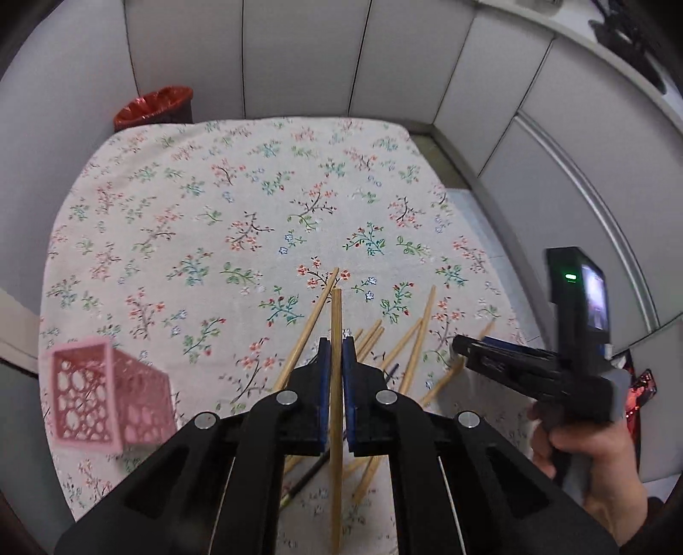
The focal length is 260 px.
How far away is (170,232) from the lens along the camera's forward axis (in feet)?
0.87

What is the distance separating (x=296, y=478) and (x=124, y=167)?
47.3 cm

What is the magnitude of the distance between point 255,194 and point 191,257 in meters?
0.11

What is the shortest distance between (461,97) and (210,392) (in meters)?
1.15

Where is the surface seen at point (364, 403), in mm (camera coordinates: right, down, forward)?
(9, 38, 76)

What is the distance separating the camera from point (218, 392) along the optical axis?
20.2cm

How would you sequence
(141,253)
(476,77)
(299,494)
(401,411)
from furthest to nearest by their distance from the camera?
(476,77) → (141,253) → (299,494) → (401,411)

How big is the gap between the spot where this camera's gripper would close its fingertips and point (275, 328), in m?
0.12

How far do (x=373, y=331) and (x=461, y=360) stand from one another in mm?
100

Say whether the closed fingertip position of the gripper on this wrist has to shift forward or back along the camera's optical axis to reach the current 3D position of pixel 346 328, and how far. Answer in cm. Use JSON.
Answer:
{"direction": "forward", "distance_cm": 11.7}

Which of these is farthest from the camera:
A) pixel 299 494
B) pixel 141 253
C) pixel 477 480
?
pixel 141 253

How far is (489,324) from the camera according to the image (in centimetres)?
26.6

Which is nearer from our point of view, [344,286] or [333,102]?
[344,286]

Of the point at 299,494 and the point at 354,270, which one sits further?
the point at 354,270

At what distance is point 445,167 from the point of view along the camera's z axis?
0.94 meters

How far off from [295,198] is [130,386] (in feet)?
0.89

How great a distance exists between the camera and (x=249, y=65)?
0.61 metres

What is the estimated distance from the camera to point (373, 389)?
0.08 m

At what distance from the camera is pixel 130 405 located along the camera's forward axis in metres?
0.12

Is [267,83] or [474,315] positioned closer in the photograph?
[474,315]

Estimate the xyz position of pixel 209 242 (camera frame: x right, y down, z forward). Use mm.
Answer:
(-143, -44, 269)

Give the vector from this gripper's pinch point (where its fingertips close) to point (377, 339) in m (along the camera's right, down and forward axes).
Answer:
(0.040, 0.020, 0.116)

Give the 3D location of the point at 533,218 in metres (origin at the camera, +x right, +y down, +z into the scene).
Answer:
(0.585, -0.189, 0.604)

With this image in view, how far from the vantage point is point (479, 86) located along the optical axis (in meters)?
0.64

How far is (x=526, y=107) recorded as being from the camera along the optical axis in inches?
19.30

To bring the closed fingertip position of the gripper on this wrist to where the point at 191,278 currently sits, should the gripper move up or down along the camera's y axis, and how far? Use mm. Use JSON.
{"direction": "up", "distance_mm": 38}

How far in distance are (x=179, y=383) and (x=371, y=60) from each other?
103.4cm
